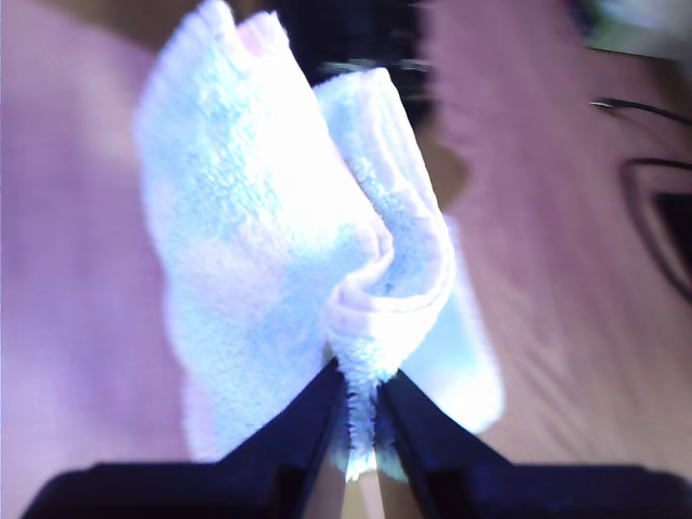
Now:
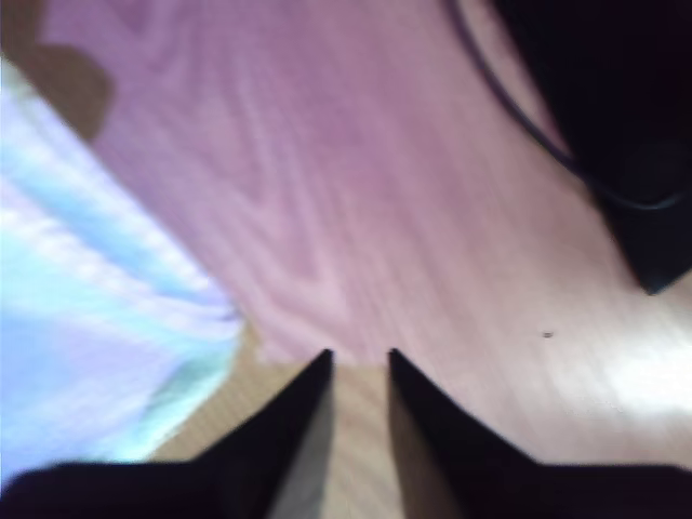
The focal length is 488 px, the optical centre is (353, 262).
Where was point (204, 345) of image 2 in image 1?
[488, 365]
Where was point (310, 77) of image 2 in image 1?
[547, 228]
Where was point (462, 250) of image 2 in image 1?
[639, 359]
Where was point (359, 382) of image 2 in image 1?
[575, 423]
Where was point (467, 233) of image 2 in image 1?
[642, 349]
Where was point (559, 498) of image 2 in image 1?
on the gripper
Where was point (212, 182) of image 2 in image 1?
[494, 272]
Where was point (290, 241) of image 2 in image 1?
[535, 319]
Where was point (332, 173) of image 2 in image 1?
[559, 286]
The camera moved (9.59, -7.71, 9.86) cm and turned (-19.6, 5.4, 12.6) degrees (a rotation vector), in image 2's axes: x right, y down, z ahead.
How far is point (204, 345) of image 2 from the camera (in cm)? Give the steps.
Match in image 1: (488, 365)
Lens distortion: small
Corrected for the turn = (488, 365) rotated by (19.6, -5.4, -12.6) degrees = (440, 171)
Disparity in x = 440 − 204 = 236 px
Pixels from centre = 440 − 353 = 87 px
Depth = (focal length × move right − pixels from centre × move ahead) ÷ disparity = (488 × 9.59 − 87 × 9.86) ÷ 236 = (4679.92 − 857.82) ÷ 236 = 3822.1 ÷ 236 = 16.2 cm
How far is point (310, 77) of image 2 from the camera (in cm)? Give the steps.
Match in image 1: (547, 228)
Lens distortion: small
Corrected for the turn = (547, 228) rotated by (19.6, -5.4, -12.6) degrees = (480, 13)
Disparity in x = 480 − 310 = 170 px
Pixels from centre = 480 − 353 = 127 px
Depth = (focal length × move right − pixels from centre × move ahead) ÷ disparity = (488 × 9.59 − 127 × 9.86) ÷ 170 = (4679.92 − 1252.22) ÷ 170 = 3427.7 ÷ 170 = 20.2 cm
